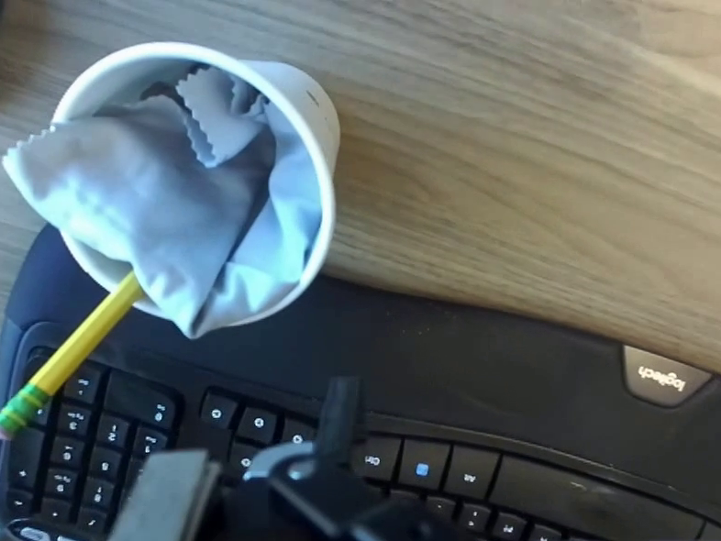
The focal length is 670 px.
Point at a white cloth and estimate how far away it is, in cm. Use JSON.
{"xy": [178, 186], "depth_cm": 21.6}
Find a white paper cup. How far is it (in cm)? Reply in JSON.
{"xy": [141, 65], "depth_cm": 20.0}
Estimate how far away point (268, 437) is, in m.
0.329
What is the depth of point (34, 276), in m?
0.318
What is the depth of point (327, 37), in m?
0.283
